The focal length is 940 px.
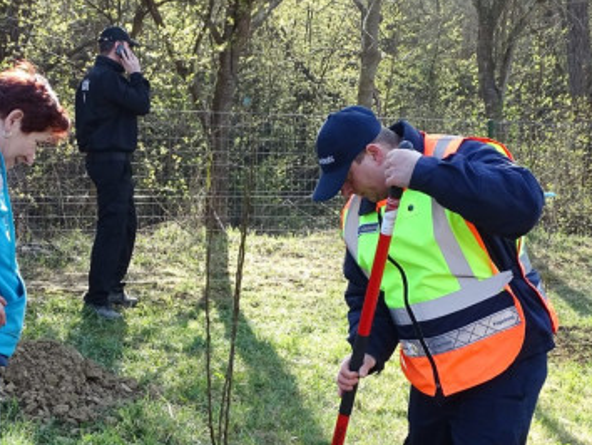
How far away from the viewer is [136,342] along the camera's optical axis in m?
6.80

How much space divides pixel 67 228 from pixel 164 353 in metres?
3.38

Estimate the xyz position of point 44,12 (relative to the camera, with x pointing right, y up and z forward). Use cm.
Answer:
(-315, 262, 1169)

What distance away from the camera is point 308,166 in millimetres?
10778

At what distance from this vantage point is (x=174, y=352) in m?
6.63

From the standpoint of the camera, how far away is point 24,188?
31.4ft

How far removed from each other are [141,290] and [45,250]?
1425mm

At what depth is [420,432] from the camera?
325 cm

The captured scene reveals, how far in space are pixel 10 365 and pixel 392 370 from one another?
270 cm

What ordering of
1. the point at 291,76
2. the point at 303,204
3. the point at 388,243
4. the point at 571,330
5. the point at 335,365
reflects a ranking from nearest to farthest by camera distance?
the point at 388,243, the point at 335,365, the point at 571,330, the point at 303,204, the point at 291,76

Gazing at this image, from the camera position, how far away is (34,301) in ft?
24.6

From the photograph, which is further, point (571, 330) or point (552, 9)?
point (552, 9)

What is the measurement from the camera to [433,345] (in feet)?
9.74

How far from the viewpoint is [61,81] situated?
11964 millimetres

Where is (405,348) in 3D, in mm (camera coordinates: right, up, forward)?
(360, -419, 3124)

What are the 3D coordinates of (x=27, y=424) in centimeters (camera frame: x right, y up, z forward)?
(-144, -108, 493)

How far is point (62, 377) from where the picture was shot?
5.55m

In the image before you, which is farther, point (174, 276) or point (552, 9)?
point (552, 9)

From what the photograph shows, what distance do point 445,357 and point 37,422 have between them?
2876 millimetres

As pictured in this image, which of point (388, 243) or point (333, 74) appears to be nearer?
point (388, 243)

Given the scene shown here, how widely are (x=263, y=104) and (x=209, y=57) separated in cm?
487

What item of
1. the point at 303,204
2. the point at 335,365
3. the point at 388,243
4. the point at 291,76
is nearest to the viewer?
the point at 388,243

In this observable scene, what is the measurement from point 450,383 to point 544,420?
328 centimetres
